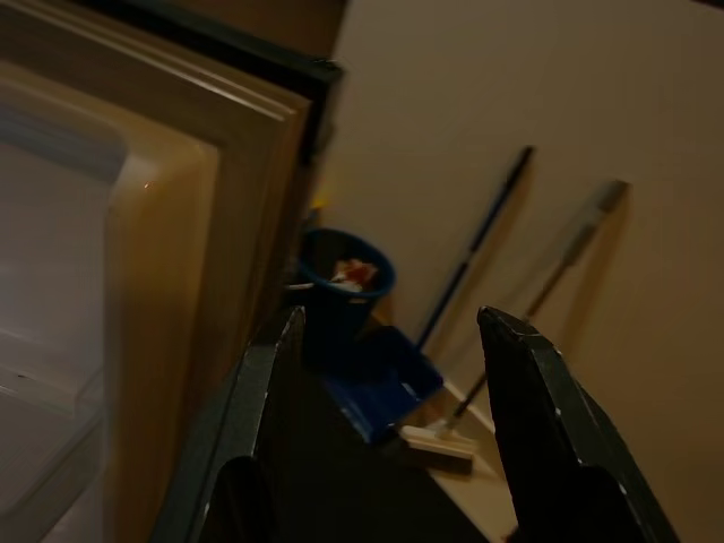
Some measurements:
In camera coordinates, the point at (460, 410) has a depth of forty-one inches.
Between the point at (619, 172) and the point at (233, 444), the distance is thirty-seven inches.
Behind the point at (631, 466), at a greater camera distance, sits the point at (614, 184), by thirty-one inches.
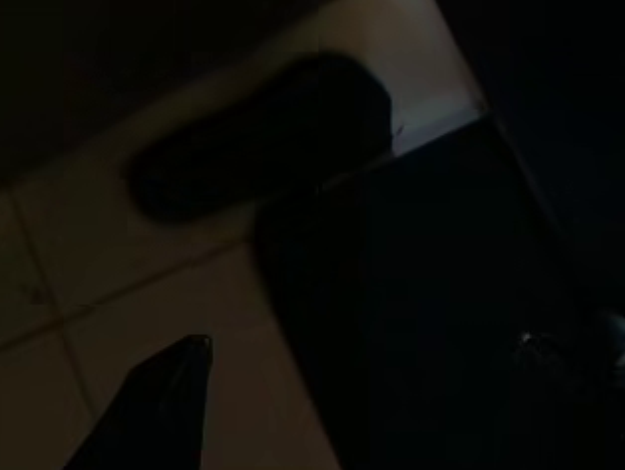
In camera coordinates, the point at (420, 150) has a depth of twenty-five inches.
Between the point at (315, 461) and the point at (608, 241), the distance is eleven inches.
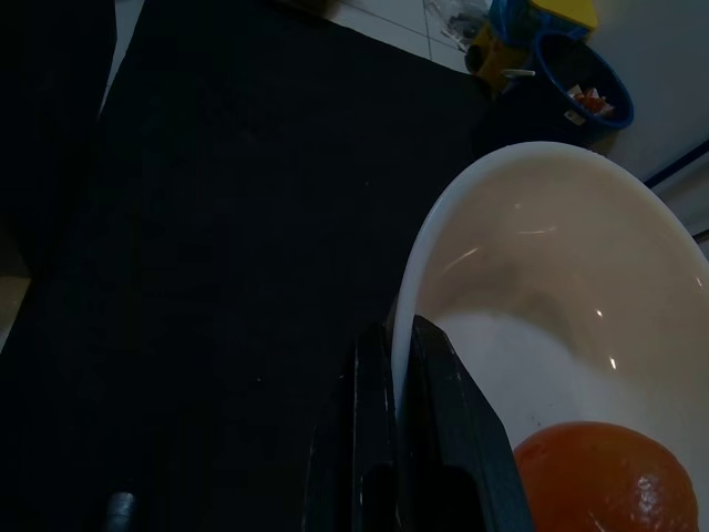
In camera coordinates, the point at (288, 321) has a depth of thirty inches.
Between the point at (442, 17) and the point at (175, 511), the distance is sixty inches.
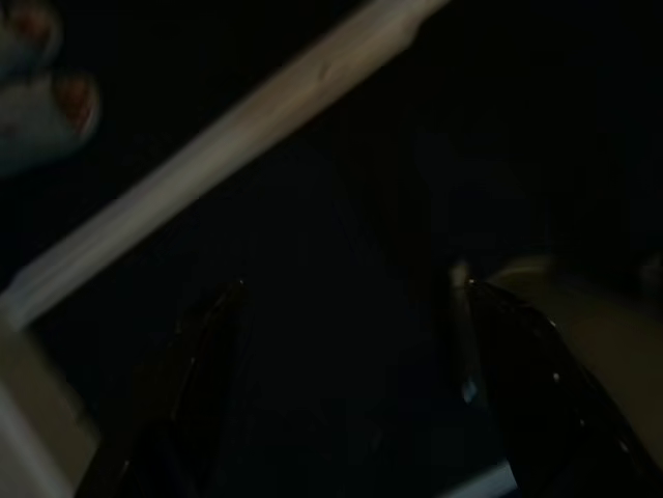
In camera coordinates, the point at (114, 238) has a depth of twenty-two inches.
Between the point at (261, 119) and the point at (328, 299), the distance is nine inches.
